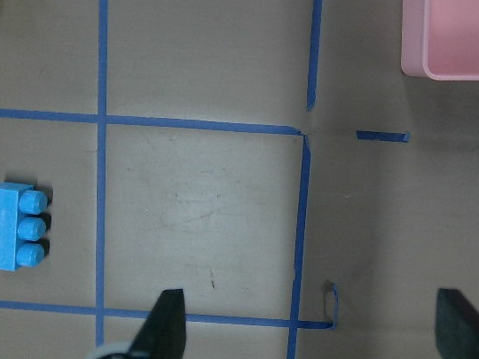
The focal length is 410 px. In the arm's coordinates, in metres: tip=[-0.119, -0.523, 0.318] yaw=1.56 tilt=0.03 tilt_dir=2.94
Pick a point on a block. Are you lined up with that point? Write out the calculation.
Block: at (19, 203)
Spot straight below the gripper: (292, 174)
Error right in the image ≈ -0.310 m
Error up in the image ≈ -0.022 m
Image right, in the arm's axes = (cos(yaw), sin(yaw)) = (cos(1.56), sin(1.56)) = (0.011, 1.000)
Image up, in the arm's axes = (-sin(yaw), cos(yaw)) = (-1.000, 0.011)
Move = error right * image right + error up * image up = -0.310 * (0.011, 1.000) + (-0.022) * (-1.000, 0.011) = (0.019, -0.310) m
Target = tip + move = (-0.119, -0.523) + (0.019, -0.310) = (-0.100, -0.833) m
Distance to move = sqrt(0.019^2 + (-0.310)^2) = 0.311 m
Lined up (within 0.02 m)? 0.311 >= 0.02, so no
